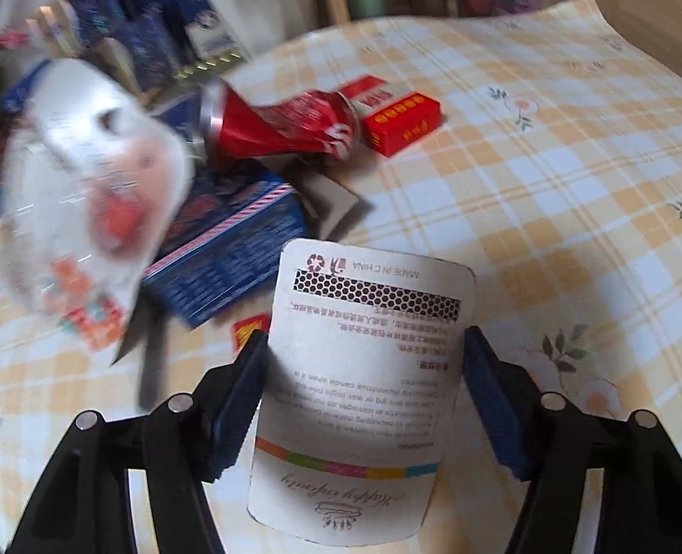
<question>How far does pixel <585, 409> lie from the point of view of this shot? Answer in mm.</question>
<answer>117 mm</answer>
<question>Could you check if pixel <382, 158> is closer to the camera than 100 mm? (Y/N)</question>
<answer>N</answer>
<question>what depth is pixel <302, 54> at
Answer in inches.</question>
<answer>15.1 in</answer>
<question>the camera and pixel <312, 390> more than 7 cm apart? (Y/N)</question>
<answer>Y</answer>
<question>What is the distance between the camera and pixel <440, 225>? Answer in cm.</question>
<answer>18.9 cm</answer>
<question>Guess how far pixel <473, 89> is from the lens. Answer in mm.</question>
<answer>263 mm</answer>
